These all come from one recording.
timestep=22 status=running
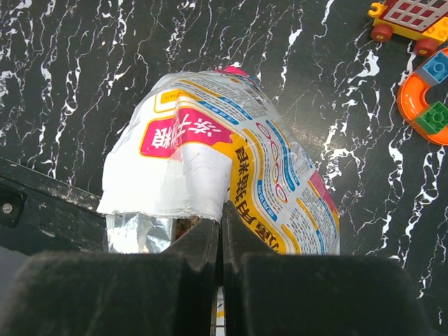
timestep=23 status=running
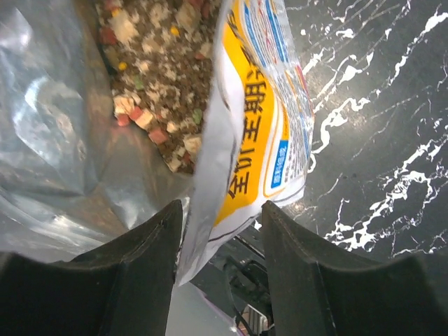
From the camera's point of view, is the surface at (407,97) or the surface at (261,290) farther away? surface at (261,290)
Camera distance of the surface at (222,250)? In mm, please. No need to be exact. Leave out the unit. 454
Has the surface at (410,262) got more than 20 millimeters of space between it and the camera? yep
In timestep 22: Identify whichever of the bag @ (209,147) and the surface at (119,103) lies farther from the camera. surface at (119,103)
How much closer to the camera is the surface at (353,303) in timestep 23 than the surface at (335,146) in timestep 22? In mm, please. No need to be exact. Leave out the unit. 375
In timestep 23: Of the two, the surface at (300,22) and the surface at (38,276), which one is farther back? surface at (300,22)
